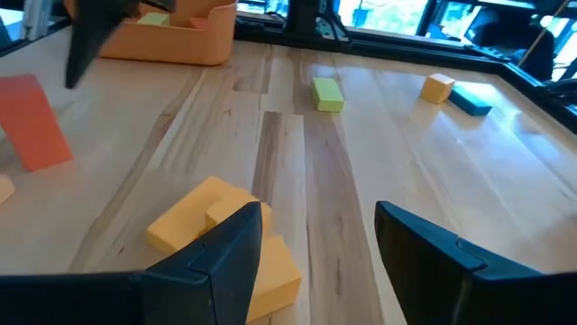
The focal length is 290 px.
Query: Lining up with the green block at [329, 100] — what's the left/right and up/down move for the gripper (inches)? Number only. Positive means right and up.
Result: (+1.1, +0.2)
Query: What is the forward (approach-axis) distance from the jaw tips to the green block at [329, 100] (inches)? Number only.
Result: 9.7
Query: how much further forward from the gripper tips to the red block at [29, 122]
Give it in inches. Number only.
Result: 4.0
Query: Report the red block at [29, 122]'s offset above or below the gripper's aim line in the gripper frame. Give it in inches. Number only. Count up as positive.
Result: +0.5
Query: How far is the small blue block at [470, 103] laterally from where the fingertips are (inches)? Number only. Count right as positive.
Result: +8.7
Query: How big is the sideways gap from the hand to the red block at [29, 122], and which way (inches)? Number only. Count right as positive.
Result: -7.6
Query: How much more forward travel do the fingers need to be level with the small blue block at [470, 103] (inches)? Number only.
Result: 11.7
